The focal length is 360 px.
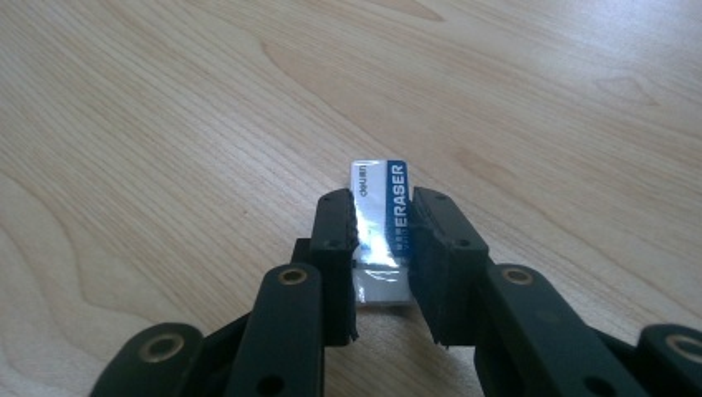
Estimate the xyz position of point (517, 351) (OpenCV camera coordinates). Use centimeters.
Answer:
(2.5, 2.3, 5.4)

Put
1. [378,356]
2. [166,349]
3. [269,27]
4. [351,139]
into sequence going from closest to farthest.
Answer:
[166,349] < [378,356] < [351,139] < [269,27]

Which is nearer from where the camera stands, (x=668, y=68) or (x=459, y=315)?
(x=459, y=315)

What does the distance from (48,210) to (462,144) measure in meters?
0.144

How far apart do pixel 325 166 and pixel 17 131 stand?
119 mm

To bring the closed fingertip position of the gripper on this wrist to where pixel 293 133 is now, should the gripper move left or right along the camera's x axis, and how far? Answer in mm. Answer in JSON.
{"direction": "left", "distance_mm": 29}

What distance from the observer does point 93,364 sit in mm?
103

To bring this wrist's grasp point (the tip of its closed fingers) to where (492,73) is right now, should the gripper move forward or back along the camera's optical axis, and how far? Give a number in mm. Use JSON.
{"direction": "forward", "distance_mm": 25}

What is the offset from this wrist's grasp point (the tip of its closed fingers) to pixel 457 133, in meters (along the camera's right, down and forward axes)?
(0.029, -0.029, 0.015)

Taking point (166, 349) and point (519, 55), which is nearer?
point (166, 349)

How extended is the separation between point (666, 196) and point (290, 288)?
0.414 feet

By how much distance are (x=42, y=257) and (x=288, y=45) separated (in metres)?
0.115

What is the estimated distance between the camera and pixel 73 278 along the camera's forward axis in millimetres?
113

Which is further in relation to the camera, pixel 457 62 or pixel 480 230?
pixel 457 62

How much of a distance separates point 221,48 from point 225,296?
0.100 meters

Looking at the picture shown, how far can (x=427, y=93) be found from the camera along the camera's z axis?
135 mm

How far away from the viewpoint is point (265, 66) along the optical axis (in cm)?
14.2

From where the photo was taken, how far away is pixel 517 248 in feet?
0.363

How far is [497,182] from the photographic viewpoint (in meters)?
0.119

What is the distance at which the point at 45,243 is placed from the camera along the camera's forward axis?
0.386 feet

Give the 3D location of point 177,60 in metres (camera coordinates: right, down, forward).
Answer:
(-0.070, -0.056, 0.145)

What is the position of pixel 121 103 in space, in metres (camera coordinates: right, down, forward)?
(-0.089, -0.037, 0.138)

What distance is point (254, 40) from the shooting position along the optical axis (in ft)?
0.485

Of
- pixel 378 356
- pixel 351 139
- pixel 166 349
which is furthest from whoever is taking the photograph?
pixel 351 139

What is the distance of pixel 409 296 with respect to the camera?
0.279ft

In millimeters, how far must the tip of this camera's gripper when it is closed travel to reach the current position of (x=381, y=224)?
24

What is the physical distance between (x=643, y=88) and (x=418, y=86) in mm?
84
